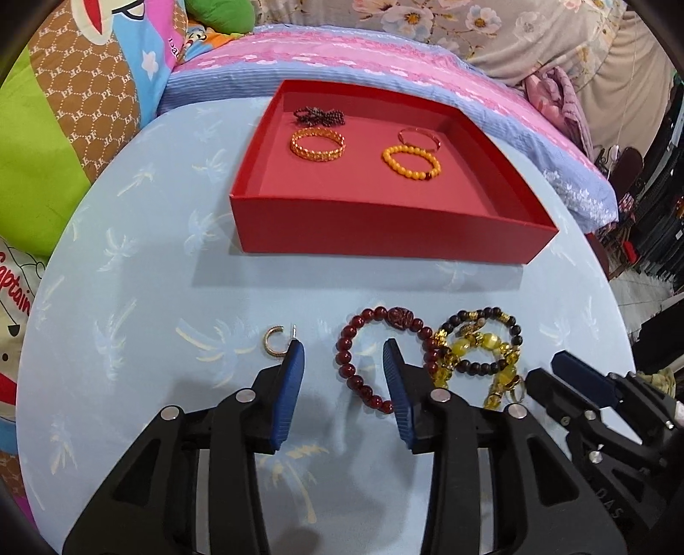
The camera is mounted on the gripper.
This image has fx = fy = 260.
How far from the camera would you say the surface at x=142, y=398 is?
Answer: 10.6 cm
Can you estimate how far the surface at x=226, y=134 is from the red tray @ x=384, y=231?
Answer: 23.0 cm
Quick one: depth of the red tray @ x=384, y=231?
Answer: 15.4 cm
